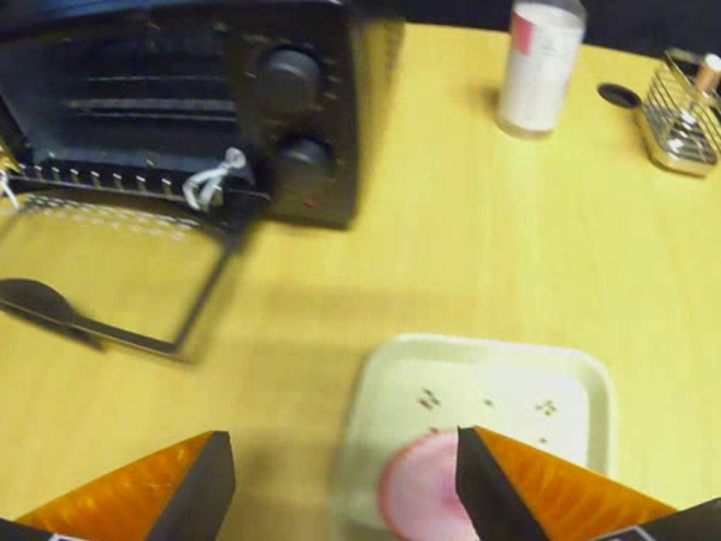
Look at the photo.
Q1. what depth is the point at (354, 277) at
In cm, please. Round it.
A1. ~33 centimetres

Q2. Range to the plate at (560, 381)? In cm, please. Round it.
A2. ~27 centimetres

Q3. How far does the point at (677, 299) lie from the point of view of this shot? In cm, please. Round it.
A3. ~30 centimetres

